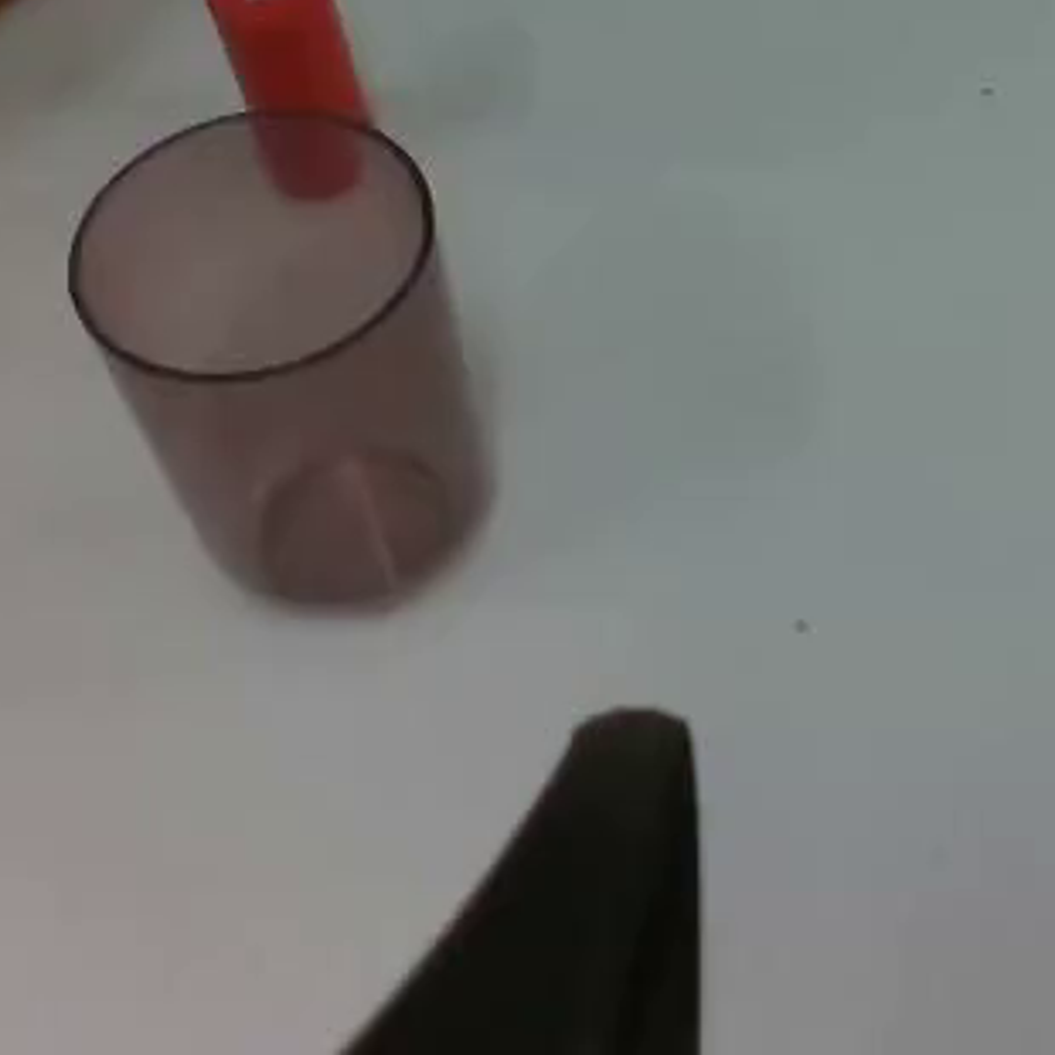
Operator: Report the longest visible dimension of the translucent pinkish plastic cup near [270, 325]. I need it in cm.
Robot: 10.7 centimeters
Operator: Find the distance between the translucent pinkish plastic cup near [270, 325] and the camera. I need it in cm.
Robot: 45.3 centimeters
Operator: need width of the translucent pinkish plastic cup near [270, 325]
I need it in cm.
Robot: 6.2 centimeters
